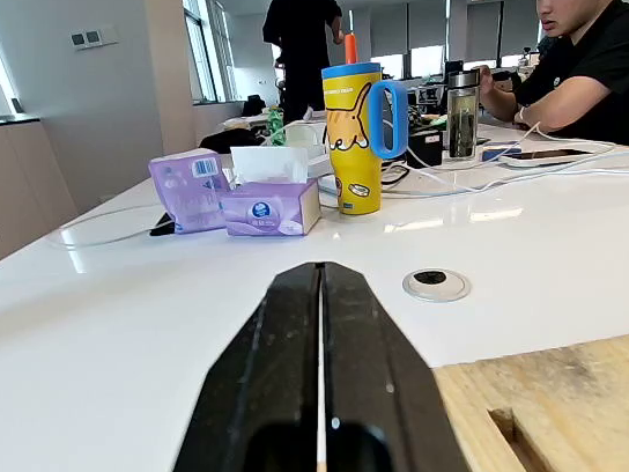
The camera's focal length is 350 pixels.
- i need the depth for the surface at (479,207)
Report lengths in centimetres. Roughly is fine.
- 50 cm from the camera.
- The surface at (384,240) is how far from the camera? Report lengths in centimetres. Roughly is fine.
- I'd estimate 44 cm.
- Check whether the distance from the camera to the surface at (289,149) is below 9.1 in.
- Nope
